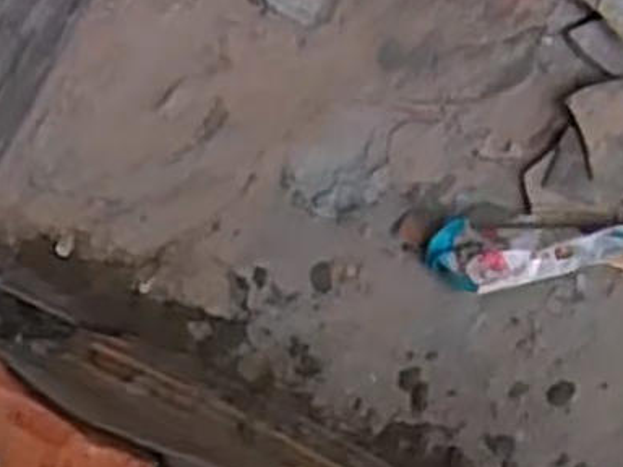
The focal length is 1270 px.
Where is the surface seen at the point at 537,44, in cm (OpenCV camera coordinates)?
(19.6, -16.4, 108.9)

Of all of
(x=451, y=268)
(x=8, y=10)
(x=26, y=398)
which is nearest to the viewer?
(x=26, y=398)

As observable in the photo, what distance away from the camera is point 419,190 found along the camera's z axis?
1.083 meters

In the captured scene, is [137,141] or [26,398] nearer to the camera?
[26,398]

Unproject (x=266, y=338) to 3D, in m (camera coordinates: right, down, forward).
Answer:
(-0.037, 0.088, 1.076)

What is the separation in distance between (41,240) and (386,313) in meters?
0.292

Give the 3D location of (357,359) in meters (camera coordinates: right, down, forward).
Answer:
(0.039, 0.106, 1.072)

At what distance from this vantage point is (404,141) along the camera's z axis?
1080 millimetres

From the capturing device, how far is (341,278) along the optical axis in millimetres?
1074

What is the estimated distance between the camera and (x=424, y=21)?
3.547 ft

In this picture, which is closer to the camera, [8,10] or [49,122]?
[8,10]

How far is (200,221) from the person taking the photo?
1072 mm

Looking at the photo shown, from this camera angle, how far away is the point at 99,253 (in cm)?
106.7

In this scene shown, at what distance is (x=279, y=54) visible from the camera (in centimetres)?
108.1

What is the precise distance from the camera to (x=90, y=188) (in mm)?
1065

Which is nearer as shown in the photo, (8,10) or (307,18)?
(8,10)

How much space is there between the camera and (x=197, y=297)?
3.521 ft

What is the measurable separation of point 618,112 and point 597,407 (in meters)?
0.253

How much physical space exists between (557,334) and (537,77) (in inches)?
8.81

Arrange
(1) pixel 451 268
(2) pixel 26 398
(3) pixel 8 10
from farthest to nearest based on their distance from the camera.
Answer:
(1) pixel 451 268 → (3) pixel 8 10 → (2) pixel 26 398

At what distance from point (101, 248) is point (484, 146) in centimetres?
33.4

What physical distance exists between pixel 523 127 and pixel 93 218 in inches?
14.64

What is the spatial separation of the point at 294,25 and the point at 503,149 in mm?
209
